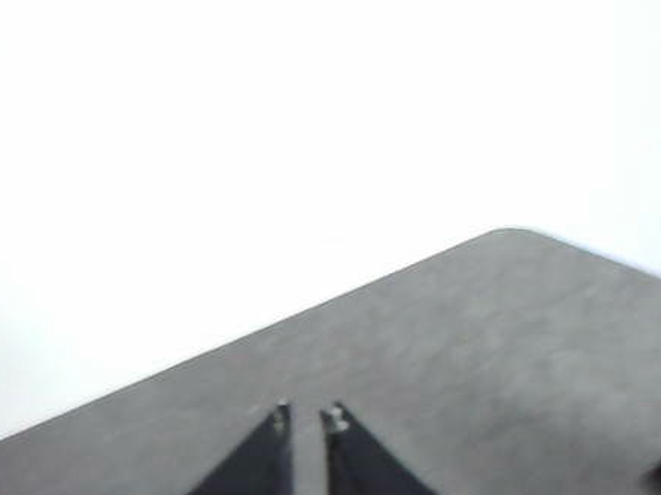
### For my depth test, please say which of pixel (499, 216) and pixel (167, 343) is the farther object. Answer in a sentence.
My answer is pixel (499, 216).

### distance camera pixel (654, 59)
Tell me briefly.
About 122.0 cm.

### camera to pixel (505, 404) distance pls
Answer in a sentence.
It's about 73.6 cm away.

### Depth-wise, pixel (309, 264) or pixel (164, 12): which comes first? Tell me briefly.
pixel (164, 12)

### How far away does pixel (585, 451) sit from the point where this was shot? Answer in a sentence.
The depth is 66.8 cm.

